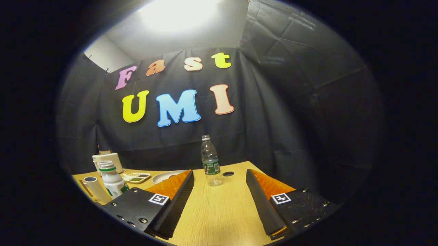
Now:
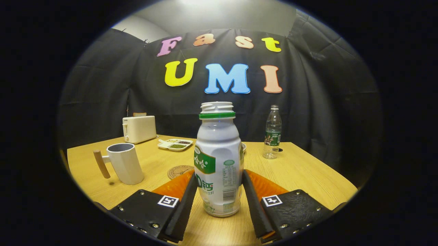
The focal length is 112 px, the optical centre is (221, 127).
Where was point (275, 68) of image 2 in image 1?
[225, 86]
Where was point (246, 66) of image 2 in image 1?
[194, 91]
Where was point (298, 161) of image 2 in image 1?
[247, 188]
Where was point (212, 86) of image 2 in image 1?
[164, 119]
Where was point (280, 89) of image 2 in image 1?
[231, 108]
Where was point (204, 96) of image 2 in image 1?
[158, 129]
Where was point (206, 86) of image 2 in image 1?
[158, 119]
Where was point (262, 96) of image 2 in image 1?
[215, 119]
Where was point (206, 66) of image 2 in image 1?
[157, 98]
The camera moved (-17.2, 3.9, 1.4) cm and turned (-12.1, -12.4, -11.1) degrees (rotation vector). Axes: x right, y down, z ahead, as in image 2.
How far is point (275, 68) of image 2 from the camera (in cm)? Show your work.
Match in image 1: (225, 86)
Lens distortion: too large to triangulate
Estimated depth ≈ 79.7 cm
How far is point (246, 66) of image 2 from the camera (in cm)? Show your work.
Match in image 1: (194, 91)
Lens distortion: too large to triangulate
Estimated depth ≈ 81.9 cm
